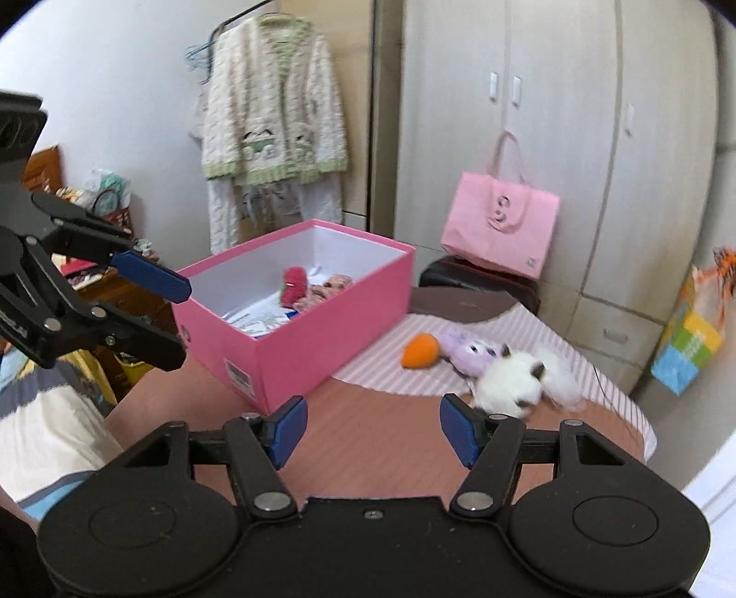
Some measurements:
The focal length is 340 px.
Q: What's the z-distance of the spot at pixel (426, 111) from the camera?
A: 37.7 inches or so.
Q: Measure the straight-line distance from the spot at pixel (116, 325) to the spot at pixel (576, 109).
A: The distance is about 43.9 inches.
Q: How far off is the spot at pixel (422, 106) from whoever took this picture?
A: I'd estimate 37.6 inches.
